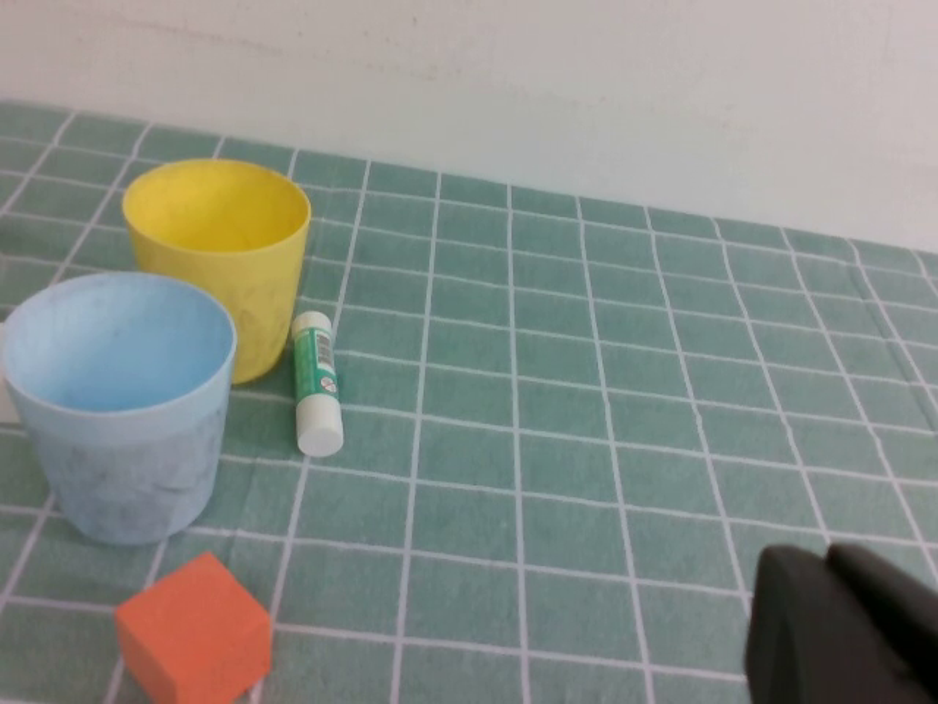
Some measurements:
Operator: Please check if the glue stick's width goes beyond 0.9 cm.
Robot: Yes
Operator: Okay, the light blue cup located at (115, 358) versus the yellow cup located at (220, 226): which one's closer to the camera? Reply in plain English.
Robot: The light blue cup is closer to the camera.
